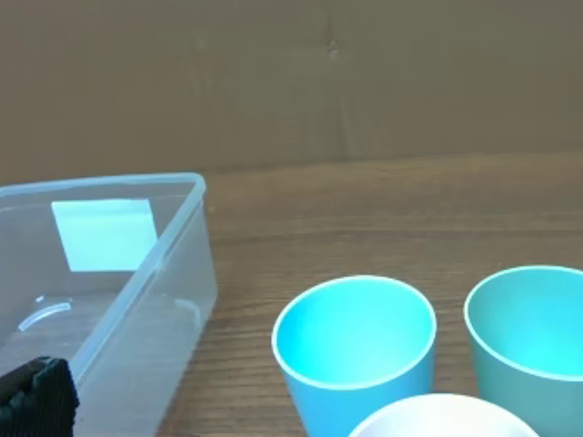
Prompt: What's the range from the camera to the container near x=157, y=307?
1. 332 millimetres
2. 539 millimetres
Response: 1

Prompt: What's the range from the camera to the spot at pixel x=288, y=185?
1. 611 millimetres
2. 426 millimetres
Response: 1

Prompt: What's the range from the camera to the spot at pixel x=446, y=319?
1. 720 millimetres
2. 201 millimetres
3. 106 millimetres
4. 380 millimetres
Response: 4

